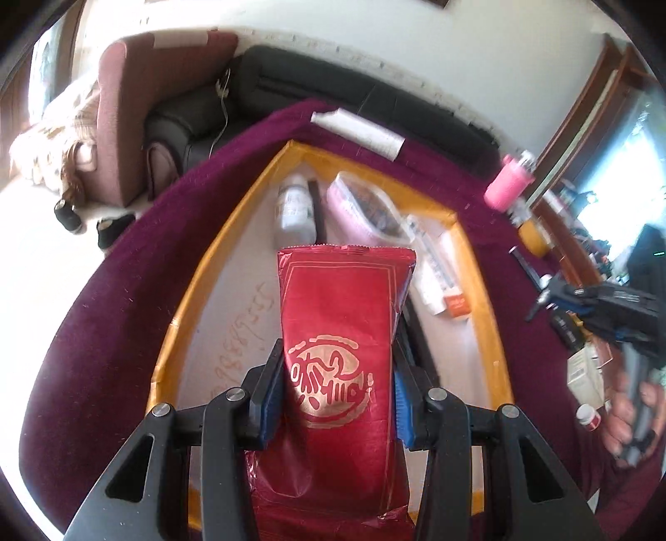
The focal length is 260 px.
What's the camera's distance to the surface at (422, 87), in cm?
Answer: 120.5 centimetres.
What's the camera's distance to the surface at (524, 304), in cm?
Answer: 32.2 centimetres.
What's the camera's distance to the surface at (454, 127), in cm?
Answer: 122.0 centimetres.
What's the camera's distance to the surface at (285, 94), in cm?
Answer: 110.6 centimetres.
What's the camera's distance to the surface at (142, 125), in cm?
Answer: 74.6 centimetres.
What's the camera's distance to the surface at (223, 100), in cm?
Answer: 99.9 centimetres.
